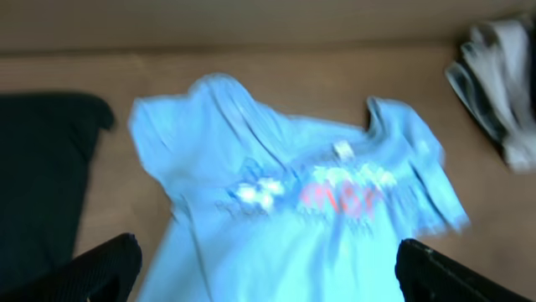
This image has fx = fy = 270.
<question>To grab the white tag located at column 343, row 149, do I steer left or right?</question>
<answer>Right.</answer>
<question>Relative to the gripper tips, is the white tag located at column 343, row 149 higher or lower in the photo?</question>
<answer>Higher.</answer>
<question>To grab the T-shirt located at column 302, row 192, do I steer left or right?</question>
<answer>Right.</answer>
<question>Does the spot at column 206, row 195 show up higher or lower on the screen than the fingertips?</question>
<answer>Higher.</answer>
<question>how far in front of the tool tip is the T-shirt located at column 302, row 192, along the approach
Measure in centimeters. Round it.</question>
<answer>31 cm.</answer>
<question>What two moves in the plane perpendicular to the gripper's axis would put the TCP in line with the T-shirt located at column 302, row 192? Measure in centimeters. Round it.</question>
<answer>Right by 6 cm, down by 19 cm.</answer>
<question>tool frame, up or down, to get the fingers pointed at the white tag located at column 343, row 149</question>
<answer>Down.</answer>
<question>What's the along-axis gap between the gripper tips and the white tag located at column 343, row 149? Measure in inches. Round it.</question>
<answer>14 in.</answer>
